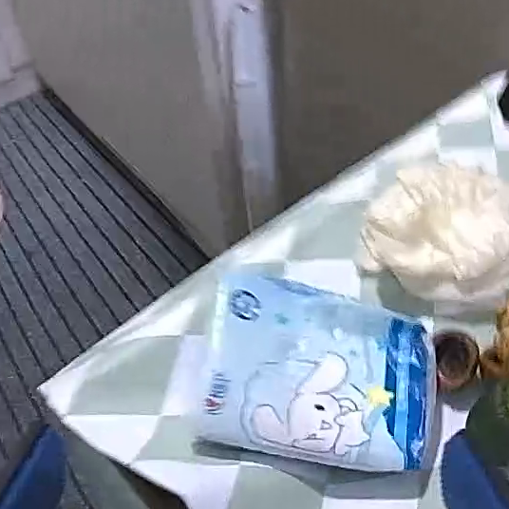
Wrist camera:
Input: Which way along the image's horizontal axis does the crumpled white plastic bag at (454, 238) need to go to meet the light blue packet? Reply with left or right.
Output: left
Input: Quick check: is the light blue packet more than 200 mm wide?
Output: no
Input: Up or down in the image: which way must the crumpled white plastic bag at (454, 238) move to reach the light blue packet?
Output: down
